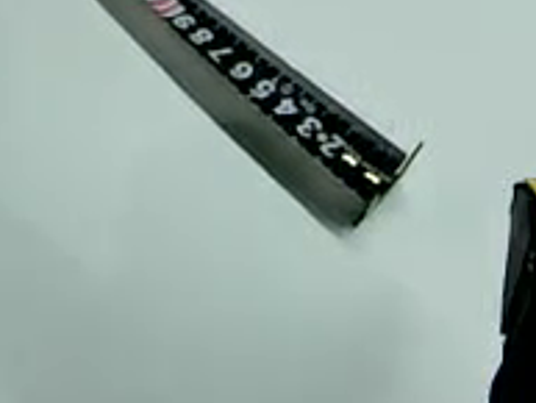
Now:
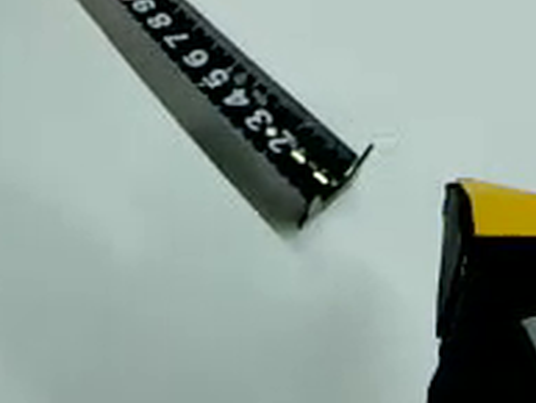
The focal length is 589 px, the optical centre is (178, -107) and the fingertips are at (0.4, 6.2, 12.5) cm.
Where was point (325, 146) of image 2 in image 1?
[374, 148]
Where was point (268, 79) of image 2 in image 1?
[314, 87]
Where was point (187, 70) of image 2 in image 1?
[235, 83]
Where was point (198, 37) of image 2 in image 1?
[241, 50]
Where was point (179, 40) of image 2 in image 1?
[223, 54]
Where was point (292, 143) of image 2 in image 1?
[343, 147]
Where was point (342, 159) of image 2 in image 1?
[392, 159]
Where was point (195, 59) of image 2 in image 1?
[241, 72]
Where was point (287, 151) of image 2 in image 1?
[339, 155]
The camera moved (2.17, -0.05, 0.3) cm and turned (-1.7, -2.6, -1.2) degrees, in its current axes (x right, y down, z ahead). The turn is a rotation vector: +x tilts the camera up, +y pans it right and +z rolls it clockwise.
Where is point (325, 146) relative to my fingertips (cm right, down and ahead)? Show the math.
Match in image 1: (374, 148)
Lens distortion: too large to triangulate
Depth by eye ≈ 15.5 cm
Right of the camera ≈ 4.2 cm
Down from the camera ≈ 7.3 cm
Offset = (right, down, depth) − fingertips = (4.2, 7.3, 15.5) − (0.4, 6.2, 12.5) = (3.8, 1.1, 3.0) cm
If I closed now, would that point be between the fingertips? no
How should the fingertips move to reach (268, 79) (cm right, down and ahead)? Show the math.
Match in image 1: (314, 87)
Lens distortion: noticeable, but triangulation still works here
Without the rotation = (314, 87) rotated by (1.7, 2.6, 1.2) degrees = (337, 73)
Parallax in x = 337 − 268 = 69 px
Pixels from centre = 337 − 178 = 159 px
Depth = (focal length × move right − pixels from centre × move ahead) ÷ parallax = (589 × 2.17 − 159 × 0.3) ÷ 69 = (1278.13 − 47.7) ÷ 69 = 1230.43 ÷ 69 = 17.8 cm
Right of the camera ≈ 2.8 cm
Down from the camera ≈ 5.8 cm
Offset = (right, down, depth) − fingertips = (2.8, 5.8, 17.8) − (0.4, 6.2, 12.5) = (2.4, -0.4, 5.3) cm
If I closed now, would that point be between the fingertips? no
